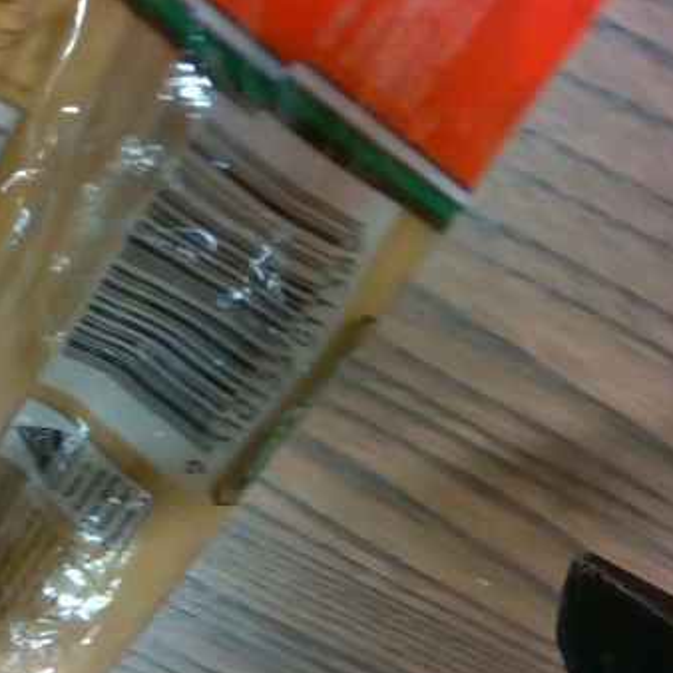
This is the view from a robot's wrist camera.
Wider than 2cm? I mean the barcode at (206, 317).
yes
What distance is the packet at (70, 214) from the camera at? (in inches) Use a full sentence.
The range from the camera to the packet at (70, 214) is 3.7in.
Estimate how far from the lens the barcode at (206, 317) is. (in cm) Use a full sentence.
From the viewpoint of this photo, the barcode at (206, 317) is 9.7cm away.
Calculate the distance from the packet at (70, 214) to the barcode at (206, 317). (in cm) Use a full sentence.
The 3D distance between the packet at (70, 214) and the barcode at (206, 317) comes to 2.5cm.
